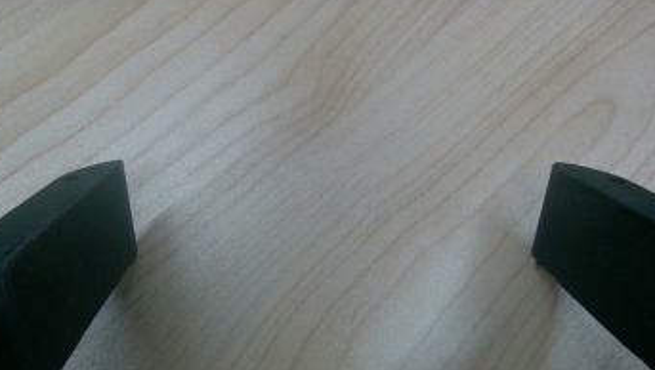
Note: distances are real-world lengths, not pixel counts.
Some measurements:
- Please give distance of pixel (629, 306) from pixel (100, 161). No need to be exact.
- roughly 12 centimeters
- How far back from the lens is pixel (253, 239)? No need to be exact.
- roughly 10 centimeters
- What's the depth of pixel (550, 44) in this frame? No need to be exact.
- roughly 13 centimeters
- How far does pixel (144, 79) lie from the point of view of this shot? No need to be exact.
- roughly 12 centimeters
- whats closer to the camera pixel (629, 306) or pixel (100, 161)
- pixel (629, 306)
- How far does pixel (589, 155) lie from the point of view of this shot? No need to be exact.
- roughly 12 centimeters
- the depth at pixel (306, 140)? No need to be exact.
- roughly 12 centimeters
- Compute the norm of the vector from pixel (589, 155) to pixel (306, 140). No need to be exact.
- roughly 8 centimeters
